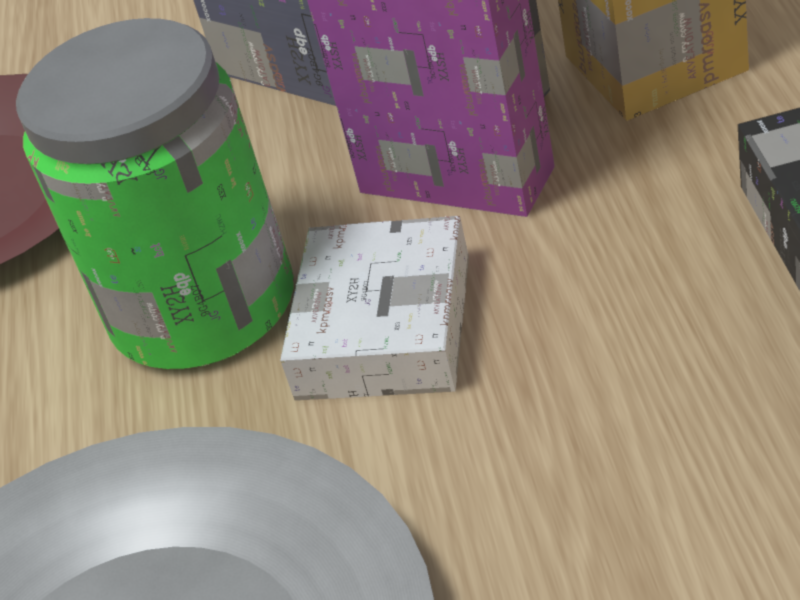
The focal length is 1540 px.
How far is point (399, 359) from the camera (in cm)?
63.0
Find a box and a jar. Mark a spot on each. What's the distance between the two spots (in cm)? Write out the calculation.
Box: at (377, 310), depth ≈ 64.7 cm
Jar: at (157, 191), depth ≈ 60.9 cm
Difference across the image ≈ 9.9 cm
Depth difference = 64.7 - 60.9 = 3.8 cm
Straight-line distance = sqrt(difference across the image^2 + depth difference^2) = sqrt(9.9^2 + 3.8^2) = 10.6 cm
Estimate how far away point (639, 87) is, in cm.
73.8
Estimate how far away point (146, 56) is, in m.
0.625
